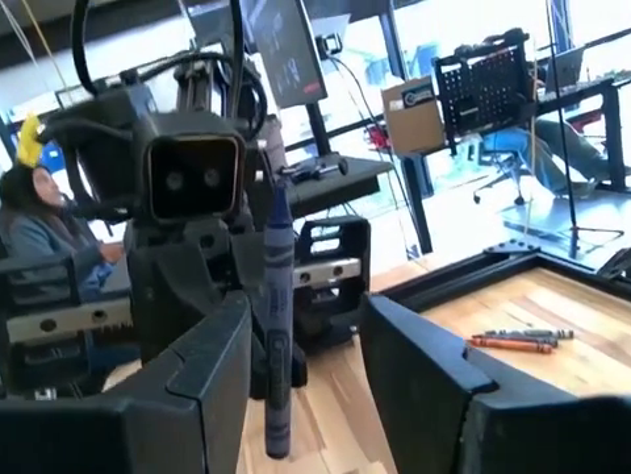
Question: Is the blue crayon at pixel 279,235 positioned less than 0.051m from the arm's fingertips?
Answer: yep

